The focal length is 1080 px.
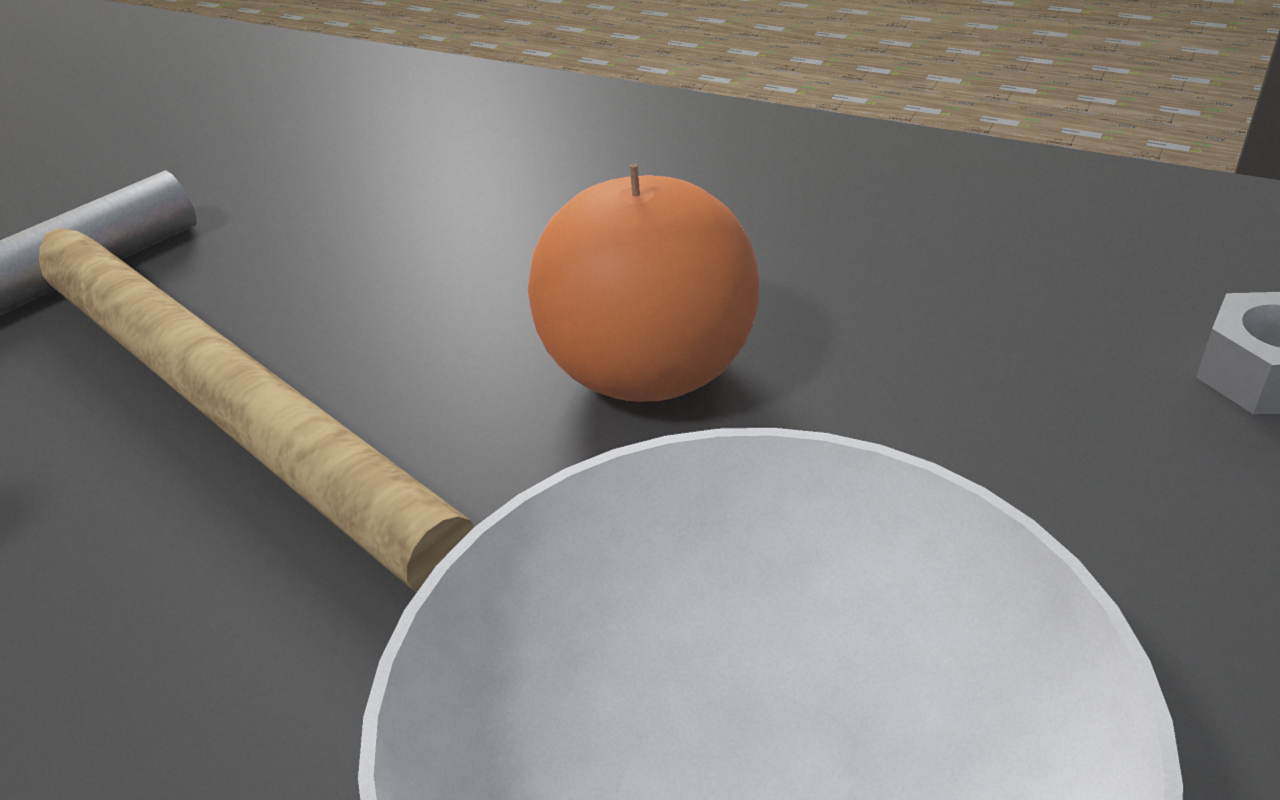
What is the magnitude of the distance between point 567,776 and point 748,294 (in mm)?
158

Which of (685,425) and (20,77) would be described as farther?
(20,77)

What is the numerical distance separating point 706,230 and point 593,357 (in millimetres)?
52

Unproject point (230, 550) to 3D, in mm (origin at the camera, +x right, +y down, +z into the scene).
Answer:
(-125, 46, 330)

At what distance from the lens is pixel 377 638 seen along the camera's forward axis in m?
0.300

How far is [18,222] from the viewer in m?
0.502

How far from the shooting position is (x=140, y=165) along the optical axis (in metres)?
0.538

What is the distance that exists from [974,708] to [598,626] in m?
0.094

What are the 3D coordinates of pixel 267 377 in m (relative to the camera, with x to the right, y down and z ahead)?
(-0.123, -0.007, 0.357)

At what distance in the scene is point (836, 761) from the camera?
0.257 meters

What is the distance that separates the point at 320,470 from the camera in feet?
1.051

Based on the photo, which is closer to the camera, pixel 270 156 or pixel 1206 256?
pixel 1206 256

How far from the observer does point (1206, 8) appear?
2.827 meters

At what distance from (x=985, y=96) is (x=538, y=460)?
244.4cm

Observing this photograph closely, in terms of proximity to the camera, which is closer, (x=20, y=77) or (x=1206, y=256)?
(x=1206, y=256)

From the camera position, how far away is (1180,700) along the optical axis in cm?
26.7

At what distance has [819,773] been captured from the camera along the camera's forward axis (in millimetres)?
255
